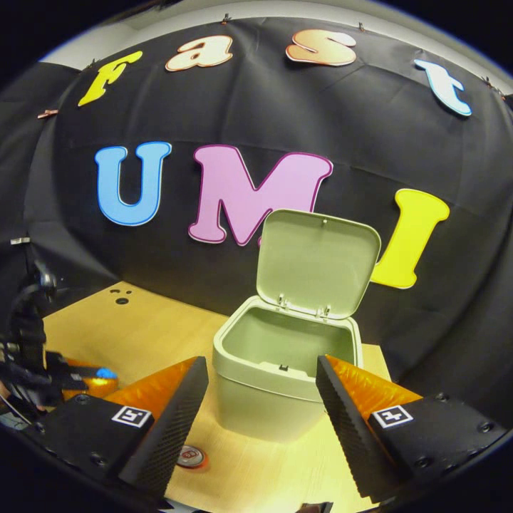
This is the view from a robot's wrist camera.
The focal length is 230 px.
1. Which one is more distant from the lens: the bin at 292,325 or the lid at 317,248?
The bin
2. Judging by the image, how wide do you think the lid at 317,248 is in cm? Round it.
19 centimeters
